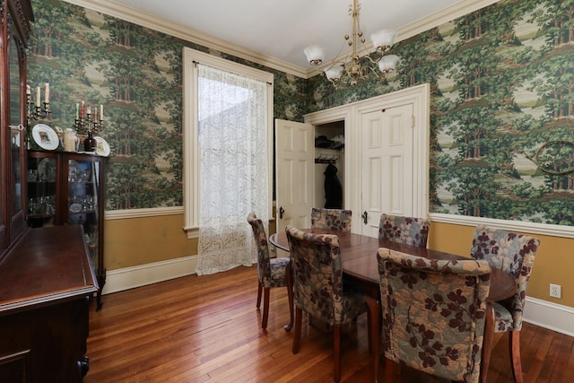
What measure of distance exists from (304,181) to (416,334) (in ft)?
10.5

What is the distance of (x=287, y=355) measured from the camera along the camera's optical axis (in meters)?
1.94

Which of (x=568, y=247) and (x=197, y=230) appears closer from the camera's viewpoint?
(x=568, y=247)

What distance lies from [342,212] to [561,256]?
190cm

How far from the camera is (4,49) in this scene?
4.66 feet

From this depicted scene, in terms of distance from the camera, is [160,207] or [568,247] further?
[160,207]

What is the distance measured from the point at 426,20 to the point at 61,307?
396 cm

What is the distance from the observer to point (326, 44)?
12.0 feet

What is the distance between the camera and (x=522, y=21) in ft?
8.12

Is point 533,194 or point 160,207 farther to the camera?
point 160,207

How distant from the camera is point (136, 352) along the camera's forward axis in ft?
6.47

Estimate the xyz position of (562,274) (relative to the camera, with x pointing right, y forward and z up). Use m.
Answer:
(2.37, 2.30, -0.72)

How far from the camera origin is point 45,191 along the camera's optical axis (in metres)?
2.41

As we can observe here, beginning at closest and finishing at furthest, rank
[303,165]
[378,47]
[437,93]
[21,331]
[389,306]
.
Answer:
[21,331], [389,306], [378,47], [437,93], [303,165]

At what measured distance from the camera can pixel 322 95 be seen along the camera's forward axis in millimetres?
4418

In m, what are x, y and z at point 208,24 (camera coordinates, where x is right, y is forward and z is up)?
(-0.96, 3.27, 2.04)

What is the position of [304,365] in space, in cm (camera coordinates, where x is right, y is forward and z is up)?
(12, 184, -120)

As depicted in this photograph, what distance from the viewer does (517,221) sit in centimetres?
250

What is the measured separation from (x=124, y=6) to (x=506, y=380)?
185 inches

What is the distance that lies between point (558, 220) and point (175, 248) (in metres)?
3.96

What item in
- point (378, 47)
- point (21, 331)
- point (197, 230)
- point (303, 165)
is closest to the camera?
point (21, 331)

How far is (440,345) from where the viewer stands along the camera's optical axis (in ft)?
4.11

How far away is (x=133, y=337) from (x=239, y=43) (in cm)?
363
